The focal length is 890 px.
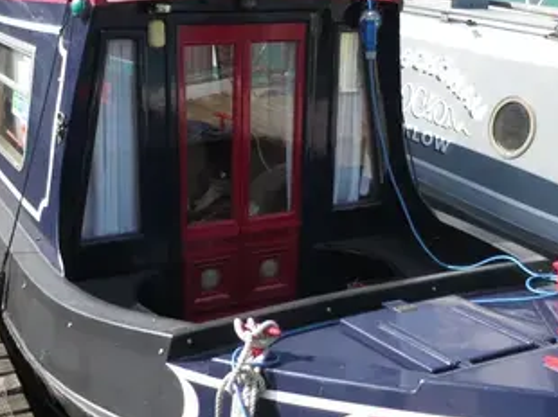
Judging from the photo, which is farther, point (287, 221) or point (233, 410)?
point (287, 221)

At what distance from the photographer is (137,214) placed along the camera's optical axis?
4.24 metres

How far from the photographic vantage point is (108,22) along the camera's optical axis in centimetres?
388

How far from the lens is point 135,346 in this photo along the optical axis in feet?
11.6

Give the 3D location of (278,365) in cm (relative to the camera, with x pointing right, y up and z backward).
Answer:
(0, -58, -326)

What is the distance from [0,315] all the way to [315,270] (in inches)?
67.4

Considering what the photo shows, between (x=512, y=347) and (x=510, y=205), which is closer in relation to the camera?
(x=512, y=347)

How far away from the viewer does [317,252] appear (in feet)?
15.7

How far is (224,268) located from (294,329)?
1.06 meters

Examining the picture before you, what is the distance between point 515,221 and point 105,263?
3.28 m

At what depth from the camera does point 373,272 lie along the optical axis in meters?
4.84

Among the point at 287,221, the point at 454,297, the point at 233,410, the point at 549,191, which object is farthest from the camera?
the point at 549,191

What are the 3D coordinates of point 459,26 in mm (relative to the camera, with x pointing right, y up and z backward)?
(1415, 1428, -6980)

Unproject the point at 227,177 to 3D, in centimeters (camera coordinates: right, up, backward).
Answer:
(-25, 16, -442)

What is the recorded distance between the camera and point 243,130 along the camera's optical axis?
14.2ft

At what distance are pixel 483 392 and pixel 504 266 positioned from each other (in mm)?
1127

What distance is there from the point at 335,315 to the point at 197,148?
1.17 metres

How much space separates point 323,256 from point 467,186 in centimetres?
235

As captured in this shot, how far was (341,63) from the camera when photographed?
4.54 metres

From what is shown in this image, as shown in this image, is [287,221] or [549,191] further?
[549,191]

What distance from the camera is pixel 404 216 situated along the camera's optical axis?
191 inches

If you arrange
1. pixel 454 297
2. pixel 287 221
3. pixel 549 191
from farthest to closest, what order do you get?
pixel 549 191 > pixel 287 221 > pixel 454 297

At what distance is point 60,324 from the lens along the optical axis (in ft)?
12.9
